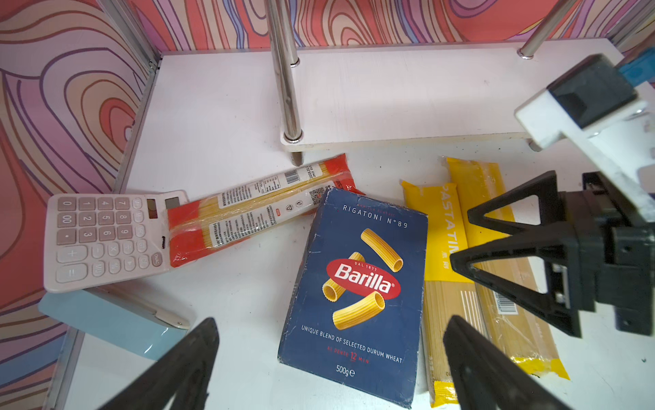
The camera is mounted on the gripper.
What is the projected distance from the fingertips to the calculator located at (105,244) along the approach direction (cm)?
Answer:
17.6 cm.
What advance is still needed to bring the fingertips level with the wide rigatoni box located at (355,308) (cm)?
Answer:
11.5 cm.
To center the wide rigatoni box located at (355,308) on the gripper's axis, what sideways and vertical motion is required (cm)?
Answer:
3.1 cm right; 12.4 cm down.
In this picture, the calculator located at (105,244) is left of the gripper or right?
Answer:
Left.
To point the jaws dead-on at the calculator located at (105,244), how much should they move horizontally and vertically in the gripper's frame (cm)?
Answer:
27.8 cm left; 8.6 cm down.
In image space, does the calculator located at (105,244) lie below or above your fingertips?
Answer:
Above.
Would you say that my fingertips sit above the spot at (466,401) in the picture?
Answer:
Yes.
